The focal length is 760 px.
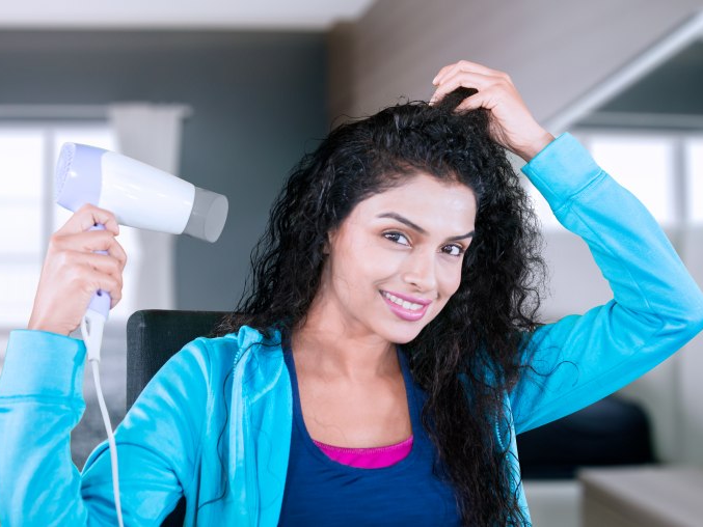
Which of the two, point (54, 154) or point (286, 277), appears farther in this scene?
point (54, 154)

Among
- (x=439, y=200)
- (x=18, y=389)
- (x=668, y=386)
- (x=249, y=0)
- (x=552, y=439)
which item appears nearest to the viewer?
(x=18, y=389)

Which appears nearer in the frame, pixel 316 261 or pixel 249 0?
pixel 316 261

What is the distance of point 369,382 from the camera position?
1.20 metres

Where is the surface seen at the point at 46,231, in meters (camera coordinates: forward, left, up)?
(5.19, 2.09, 0.22)

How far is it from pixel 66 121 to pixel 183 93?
31.9 inches

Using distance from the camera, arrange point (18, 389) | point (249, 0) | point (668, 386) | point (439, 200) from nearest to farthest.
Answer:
1. point (18, 389)
2. point (439, 200)
3. point (668, 386)
4. point (249, 0)

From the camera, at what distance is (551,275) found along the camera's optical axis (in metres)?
2.26

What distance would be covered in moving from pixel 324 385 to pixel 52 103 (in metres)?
4.68

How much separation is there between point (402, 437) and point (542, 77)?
163 centimetres

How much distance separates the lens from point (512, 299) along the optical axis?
129 centimetres

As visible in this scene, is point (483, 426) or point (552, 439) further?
point (552, 439)

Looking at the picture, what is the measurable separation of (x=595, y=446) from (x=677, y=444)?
339 mm

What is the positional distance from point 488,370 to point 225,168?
432 centimetres

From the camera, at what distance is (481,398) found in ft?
3.89

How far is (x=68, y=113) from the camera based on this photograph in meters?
5.18

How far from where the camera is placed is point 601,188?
42.5 inches

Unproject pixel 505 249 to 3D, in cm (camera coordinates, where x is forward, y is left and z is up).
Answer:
(128, -26, 2)

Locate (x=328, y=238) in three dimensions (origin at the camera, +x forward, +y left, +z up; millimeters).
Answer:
(1191, 36, 40)

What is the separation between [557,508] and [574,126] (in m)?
1.11

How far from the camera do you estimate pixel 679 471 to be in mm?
1800

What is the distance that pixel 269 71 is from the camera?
5.42 m

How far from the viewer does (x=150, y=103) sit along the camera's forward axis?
5.26 meters
